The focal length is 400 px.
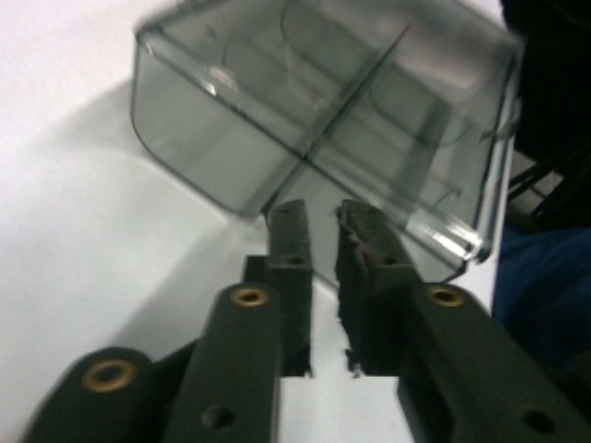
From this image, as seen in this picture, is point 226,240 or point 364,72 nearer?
point 226,240

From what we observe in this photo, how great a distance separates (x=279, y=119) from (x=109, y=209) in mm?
66

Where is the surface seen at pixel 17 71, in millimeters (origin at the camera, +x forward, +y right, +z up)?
(150, -107, 58)

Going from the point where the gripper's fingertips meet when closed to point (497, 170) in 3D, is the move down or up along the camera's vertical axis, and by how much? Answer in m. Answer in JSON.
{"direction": "up", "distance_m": 0.027}

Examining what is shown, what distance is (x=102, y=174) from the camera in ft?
0.464

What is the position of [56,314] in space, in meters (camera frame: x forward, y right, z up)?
(0.112, -0.068, -0.027)

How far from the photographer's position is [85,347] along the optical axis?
0.362 feet

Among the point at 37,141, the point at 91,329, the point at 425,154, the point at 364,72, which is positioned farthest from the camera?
the point at 364,72

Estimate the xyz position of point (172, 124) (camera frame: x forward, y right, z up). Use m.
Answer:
(0.135, -0.042, 0.033)

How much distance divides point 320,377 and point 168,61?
111 mm

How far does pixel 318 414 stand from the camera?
0.127m

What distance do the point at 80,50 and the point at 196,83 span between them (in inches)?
3.35

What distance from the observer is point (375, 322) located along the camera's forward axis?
7.4 centimetres

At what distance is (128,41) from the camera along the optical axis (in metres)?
0.183

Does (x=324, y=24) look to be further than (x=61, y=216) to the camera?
Yes

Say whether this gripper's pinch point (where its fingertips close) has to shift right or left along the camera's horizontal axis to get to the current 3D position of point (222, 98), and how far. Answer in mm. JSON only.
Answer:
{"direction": "left", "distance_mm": 28}

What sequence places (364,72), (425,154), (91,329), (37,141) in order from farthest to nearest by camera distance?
1. (364,72)
2. (425,154)
3. (37,141)
4. (91,329)

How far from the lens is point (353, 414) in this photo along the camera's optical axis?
0.131 m

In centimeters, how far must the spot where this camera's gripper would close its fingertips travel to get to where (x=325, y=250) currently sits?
2.3

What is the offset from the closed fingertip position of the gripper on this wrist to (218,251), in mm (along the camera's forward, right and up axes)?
(30, -34, -3)

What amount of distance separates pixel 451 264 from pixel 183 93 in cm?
9.7

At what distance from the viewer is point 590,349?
0.194 meters

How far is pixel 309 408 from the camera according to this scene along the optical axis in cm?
12.6

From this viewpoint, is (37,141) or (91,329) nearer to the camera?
(91,329)

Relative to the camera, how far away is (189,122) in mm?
131

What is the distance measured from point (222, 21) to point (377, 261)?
13.8cm
